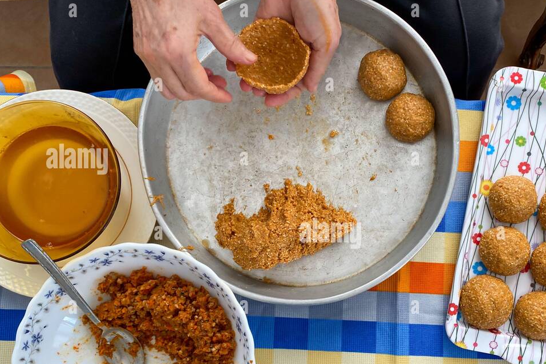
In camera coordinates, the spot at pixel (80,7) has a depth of 87.5 cm.
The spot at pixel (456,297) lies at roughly 86.4 cm from the camera.
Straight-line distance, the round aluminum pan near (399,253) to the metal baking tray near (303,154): 14.7 cm.
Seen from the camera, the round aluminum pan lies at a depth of 84.9 cm.
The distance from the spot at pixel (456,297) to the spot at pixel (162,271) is 31.6 cm.
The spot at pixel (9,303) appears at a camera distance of 85.3 cm.
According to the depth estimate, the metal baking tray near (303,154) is 85.2 cm from the camera.
